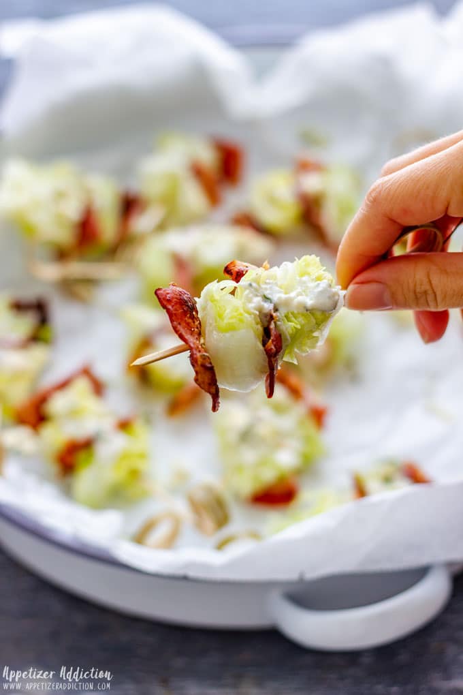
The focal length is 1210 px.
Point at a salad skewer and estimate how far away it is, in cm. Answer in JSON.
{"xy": [249, 322], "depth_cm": 41.5}
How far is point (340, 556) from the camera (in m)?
0.492
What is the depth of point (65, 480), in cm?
59.0
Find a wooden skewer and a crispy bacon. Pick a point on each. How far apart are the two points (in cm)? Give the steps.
Wooden skewer: at (161, 355), depth ≈ 40.4 cm
Crispy bacon: at (268, 330), depth ≈ 41.7 cm
Difference in the image plane ≈ 3.7 cm
Depth difference = 41.7 - 40.4 = 1.3 cm
Total distance = sqrt(difference in the image plane^2 + depth difference^2) = sqrt(3.7^2 + 1.3^2) = 3.9 cm
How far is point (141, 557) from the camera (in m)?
0.499
